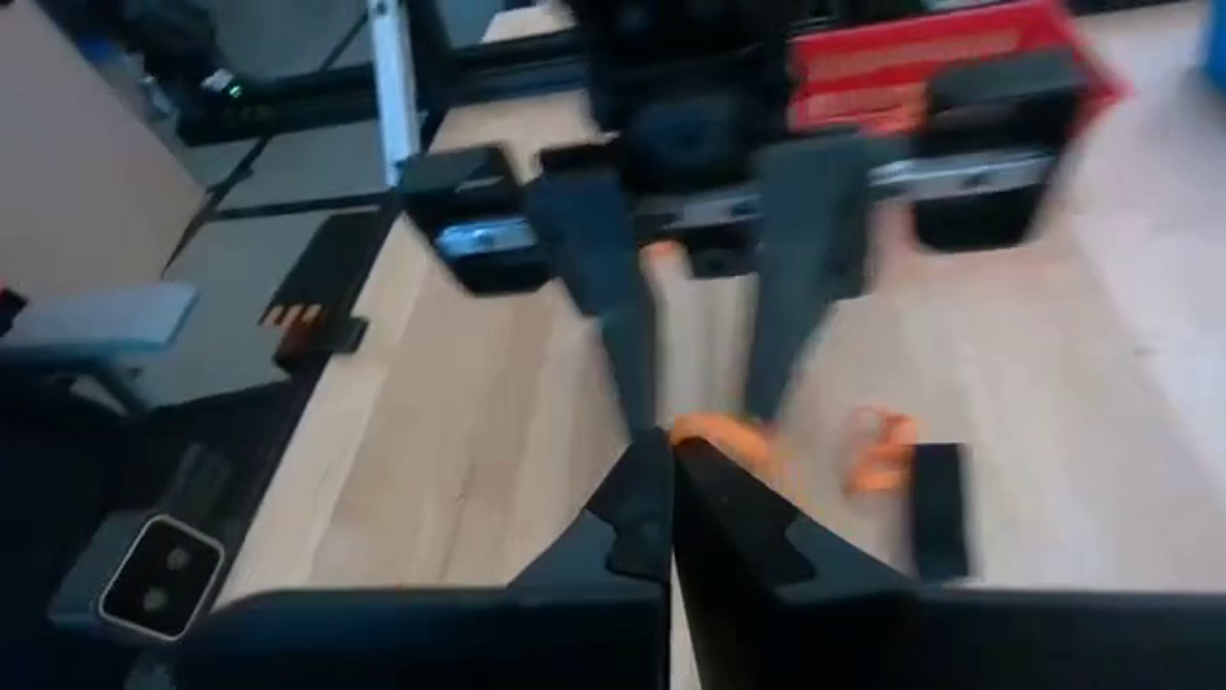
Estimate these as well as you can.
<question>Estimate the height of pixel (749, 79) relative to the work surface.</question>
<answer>about 16.7 cm</answer>
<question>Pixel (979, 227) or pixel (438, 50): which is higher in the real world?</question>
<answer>pixel (979, 227)</answer>
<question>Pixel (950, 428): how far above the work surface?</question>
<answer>about 0.0 cm</answer>
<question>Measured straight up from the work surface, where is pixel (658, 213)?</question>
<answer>about 14.1 cm</answer>
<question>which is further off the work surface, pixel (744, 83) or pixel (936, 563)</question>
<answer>pixel (744, 83)</answer>
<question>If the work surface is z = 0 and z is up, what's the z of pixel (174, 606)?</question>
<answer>about 2.0 cm</answer>
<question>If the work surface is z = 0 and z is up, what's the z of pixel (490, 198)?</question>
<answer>about 15.1 cm</answer>
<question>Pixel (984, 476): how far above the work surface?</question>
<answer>about 0.0 cm</answer>
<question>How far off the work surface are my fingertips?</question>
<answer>about 15.8 cm</answer>
